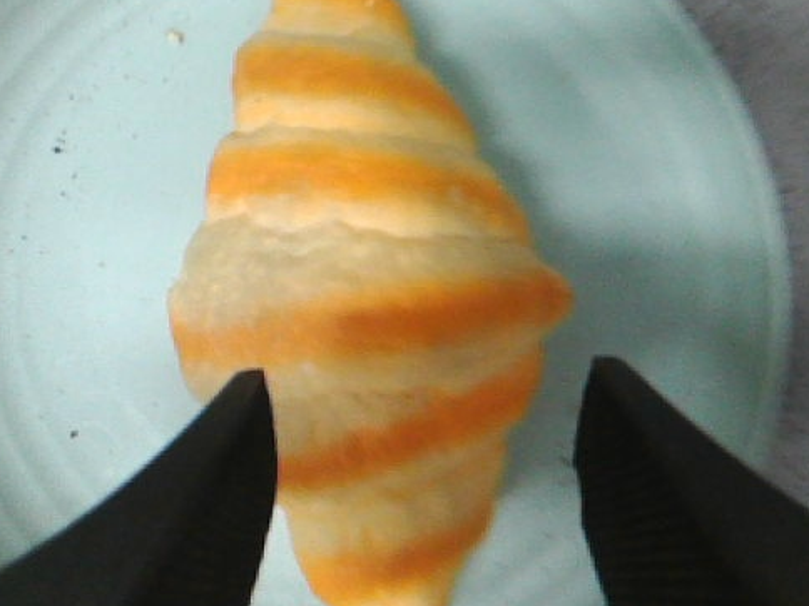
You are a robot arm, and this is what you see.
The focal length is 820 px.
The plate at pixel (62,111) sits 14.2 centimetres from the gripper's fingertips.
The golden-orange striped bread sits 4.9 centimetres from the gripper's fingertips.
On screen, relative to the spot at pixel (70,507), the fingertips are higher.
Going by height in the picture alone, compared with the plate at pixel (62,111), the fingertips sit lower.
